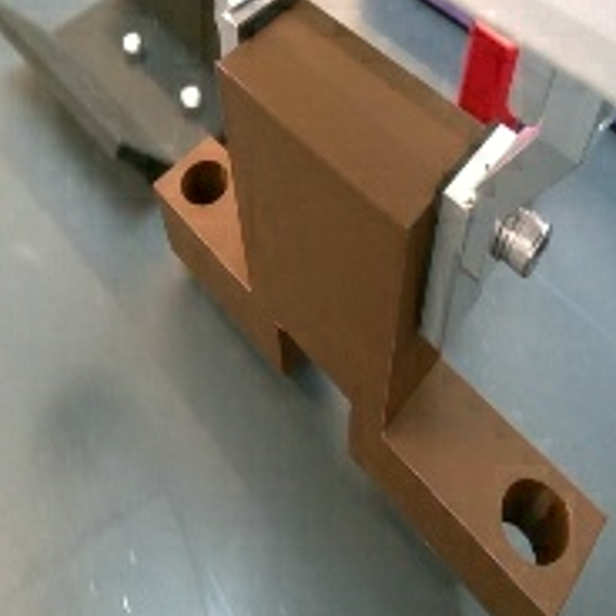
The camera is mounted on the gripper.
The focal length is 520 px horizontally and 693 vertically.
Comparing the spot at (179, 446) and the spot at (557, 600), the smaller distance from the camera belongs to the spot at (557, 600).
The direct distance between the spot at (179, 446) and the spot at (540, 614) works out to 13.5 cm.
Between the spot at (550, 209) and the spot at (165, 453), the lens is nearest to the spot at (165, 453).
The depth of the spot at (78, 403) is 21.5 cm.
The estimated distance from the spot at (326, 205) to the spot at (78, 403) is 14.3 cm.
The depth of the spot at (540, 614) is 13.7 cm.
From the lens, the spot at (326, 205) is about 12.2 cm away.
